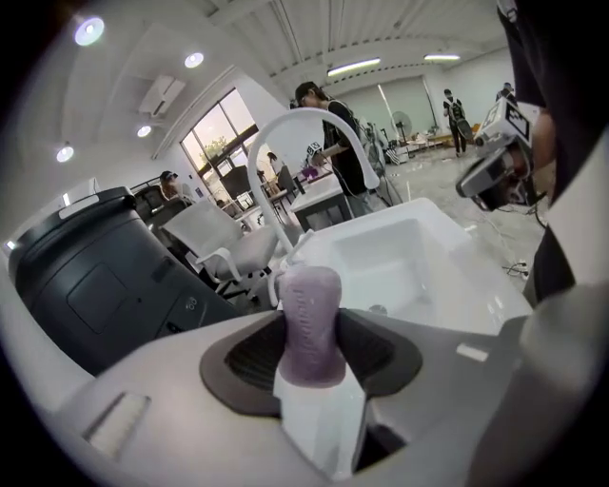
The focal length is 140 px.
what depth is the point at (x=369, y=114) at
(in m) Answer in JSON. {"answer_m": 3.14}
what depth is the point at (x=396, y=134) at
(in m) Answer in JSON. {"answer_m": 3.08}
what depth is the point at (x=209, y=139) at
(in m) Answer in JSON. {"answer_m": 3.77}
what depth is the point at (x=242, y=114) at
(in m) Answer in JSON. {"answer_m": 3.36}
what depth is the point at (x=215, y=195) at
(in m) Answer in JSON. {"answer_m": 4.90}
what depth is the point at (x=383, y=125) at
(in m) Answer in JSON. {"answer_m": 3.19}
